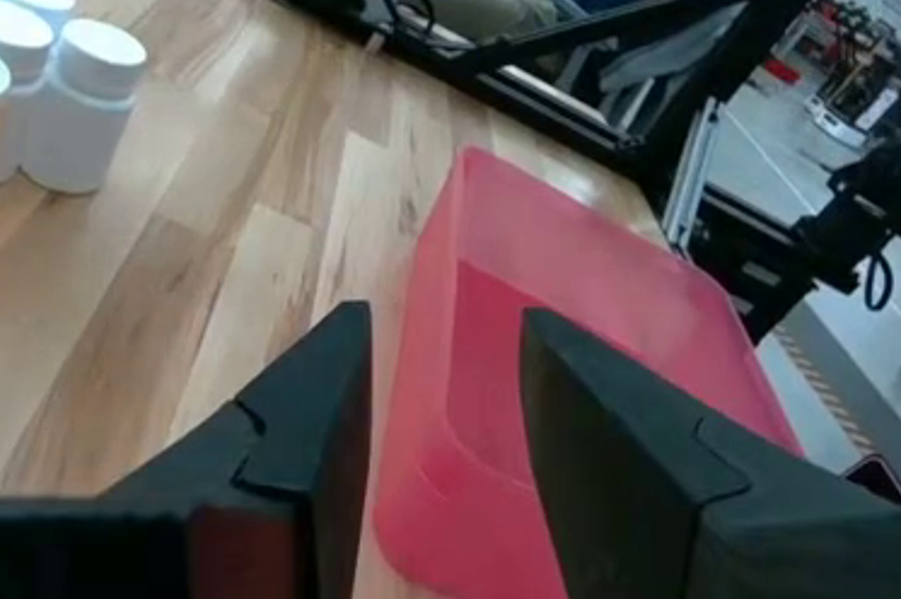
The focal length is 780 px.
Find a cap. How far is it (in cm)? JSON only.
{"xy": [102, 56], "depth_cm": 33.0}
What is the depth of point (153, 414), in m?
0.29
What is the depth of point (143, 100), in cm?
46.2
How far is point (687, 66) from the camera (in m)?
0.80
